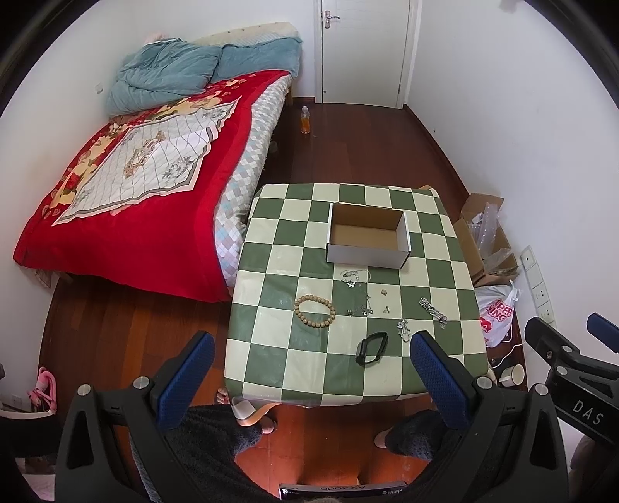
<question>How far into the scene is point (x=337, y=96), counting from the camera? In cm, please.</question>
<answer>190.6 centimeters.</answer>
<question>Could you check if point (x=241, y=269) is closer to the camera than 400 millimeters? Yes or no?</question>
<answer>No.</answer>
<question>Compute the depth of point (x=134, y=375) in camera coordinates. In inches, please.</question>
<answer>28.7 inches.</answer>
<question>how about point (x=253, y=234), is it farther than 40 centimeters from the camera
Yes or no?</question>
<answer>Yes.</answer>
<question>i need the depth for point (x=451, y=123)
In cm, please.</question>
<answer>121.6 centimeters.</answer>
